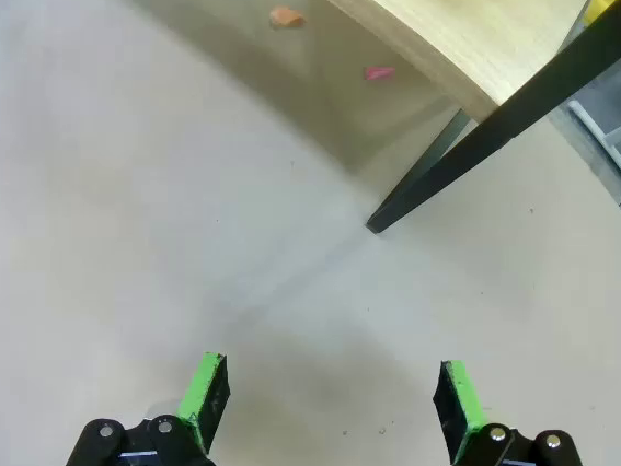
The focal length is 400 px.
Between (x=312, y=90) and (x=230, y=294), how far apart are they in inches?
6.06

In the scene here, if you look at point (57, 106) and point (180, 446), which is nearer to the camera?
point (180, 446)

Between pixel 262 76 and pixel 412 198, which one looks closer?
pixel 412 198

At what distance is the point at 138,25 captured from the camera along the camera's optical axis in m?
0.290

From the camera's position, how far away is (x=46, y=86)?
0.909 feet

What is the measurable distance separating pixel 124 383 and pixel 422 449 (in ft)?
0.657

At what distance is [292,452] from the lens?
225 millimetres

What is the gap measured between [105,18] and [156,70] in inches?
3.72

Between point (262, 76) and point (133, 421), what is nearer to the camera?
point (133, 421)

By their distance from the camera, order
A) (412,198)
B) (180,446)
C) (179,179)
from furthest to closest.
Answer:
1. (179,179)
2. (412,198)
3. (180,446)

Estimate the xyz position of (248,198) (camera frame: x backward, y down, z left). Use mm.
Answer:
(-258, -23, 41)

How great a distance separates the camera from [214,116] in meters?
0.270

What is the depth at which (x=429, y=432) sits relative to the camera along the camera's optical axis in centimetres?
22.8

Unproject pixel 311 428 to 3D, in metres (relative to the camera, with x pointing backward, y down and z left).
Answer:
(-0.228, 0.121, -0.001)

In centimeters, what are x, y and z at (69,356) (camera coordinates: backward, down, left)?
(-23.4, 8.4, 16.8)

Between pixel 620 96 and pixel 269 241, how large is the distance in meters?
1.611

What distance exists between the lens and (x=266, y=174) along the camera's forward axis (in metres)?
0.262

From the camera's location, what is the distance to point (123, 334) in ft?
0.783

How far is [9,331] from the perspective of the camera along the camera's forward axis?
23.6 cm

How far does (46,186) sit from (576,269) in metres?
0.405

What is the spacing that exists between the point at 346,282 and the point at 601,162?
4.308 ft

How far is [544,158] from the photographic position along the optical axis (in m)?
0.269

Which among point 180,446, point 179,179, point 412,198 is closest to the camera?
point 180,446
